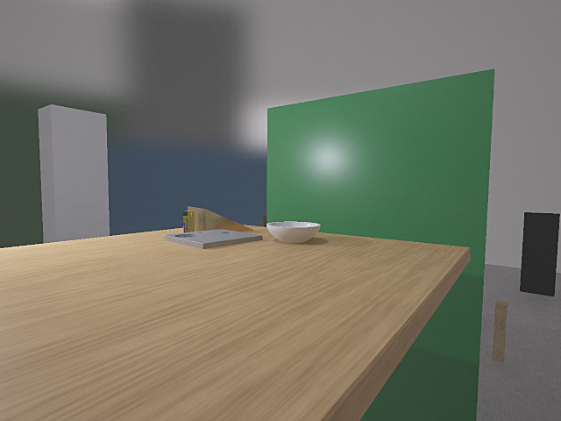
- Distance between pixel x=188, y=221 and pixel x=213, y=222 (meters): 0.067
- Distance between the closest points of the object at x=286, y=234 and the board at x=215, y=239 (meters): 0.020
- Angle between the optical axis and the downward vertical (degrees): 86
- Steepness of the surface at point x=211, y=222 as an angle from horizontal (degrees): 90
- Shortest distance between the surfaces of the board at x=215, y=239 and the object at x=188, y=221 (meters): 0.054
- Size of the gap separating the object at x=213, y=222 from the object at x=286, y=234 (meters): 0.150
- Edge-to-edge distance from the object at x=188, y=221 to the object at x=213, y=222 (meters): 0.011
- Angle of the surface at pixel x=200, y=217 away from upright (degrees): 0
